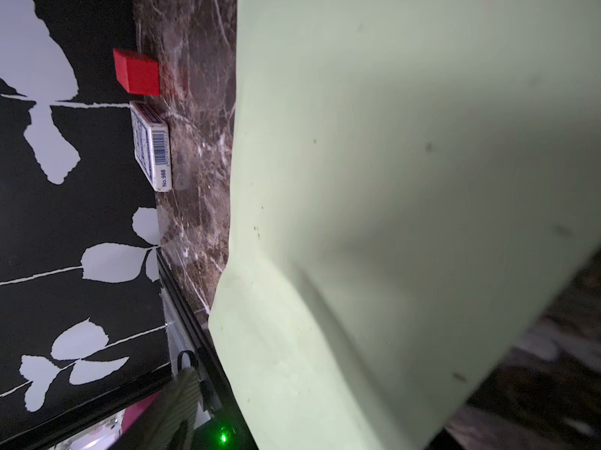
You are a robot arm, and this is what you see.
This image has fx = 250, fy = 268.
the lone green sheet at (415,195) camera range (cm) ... 7.4
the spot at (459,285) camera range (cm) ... 7.0
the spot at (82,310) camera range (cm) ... 38.8
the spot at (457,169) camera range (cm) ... 6.6
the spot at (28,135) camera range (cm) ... 28.2
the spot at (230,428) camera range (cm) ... 23.1
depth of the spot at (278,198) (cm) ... 12.1
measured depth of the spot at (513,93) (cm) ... 5.6
